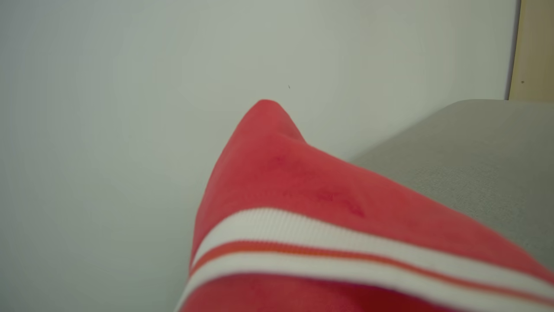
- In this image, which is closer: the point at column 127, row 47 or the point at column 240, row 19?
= point at column 127, row 47
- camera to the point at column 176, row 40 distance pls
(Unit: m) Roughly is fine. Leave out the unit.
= 0.36
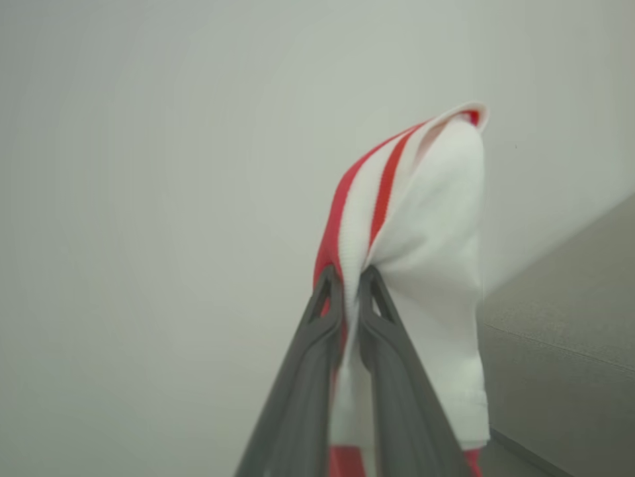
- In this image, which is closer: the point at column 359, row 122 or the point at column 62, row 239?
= point at column 62, row 239
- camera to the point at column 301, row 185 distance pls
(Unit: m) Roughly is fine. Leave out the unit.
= 0.50
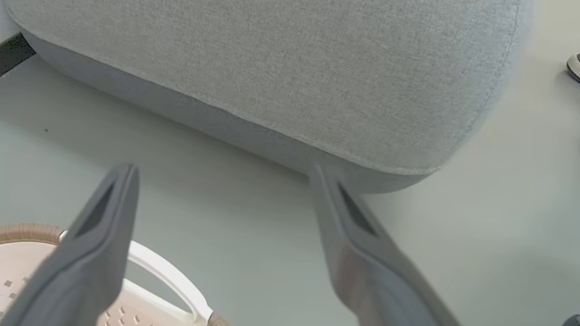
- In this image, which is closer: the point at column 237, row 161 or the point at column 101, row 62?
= point at column 101, row 62
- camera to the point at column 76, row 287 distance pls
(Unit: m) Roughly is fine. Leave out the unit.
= 0.07
